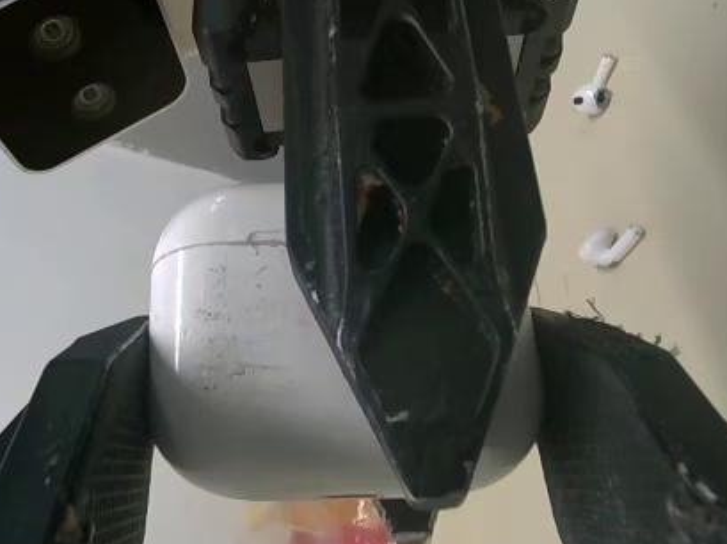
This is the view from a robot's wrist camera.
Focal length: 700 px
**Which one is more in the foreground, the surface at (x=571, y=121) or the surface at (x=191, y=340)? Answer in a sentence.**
The surface at (x=191, y=340) sits closer.

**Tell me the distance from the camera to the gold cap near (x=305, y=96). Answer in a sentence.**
I can't find the gold cap in this picture.

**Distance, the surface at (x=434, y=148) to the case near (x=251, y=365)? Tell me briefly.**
Looks like 3.4 cm.

